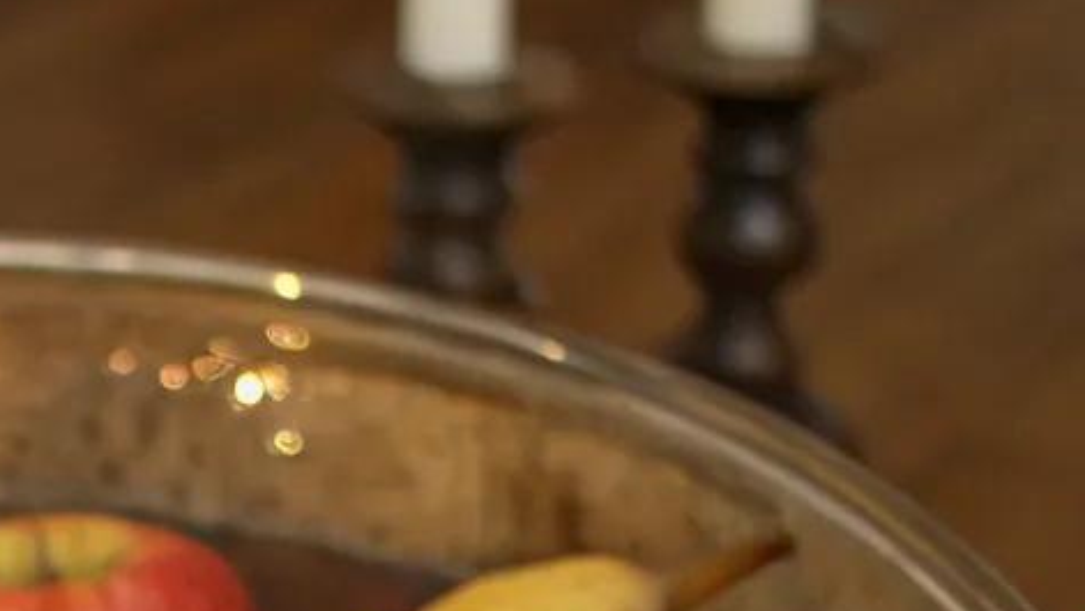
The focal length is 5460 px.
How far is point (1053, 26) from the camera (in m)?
1.348
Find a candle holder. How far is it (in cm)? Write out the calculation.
Position in the image: (754, 201)
Endpoints: (754, 51), (761, 402)
Apparent span = √((761 - 754)² + (402 - 51)²) = 351 px
Actual span ≈ 6.8 cm
Distance = focal length × actual span / apparent span = 5460 × 6.8 / 351 = 105.8 cm
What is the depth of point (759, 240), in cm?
105.6
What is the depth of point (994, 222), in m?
1.231
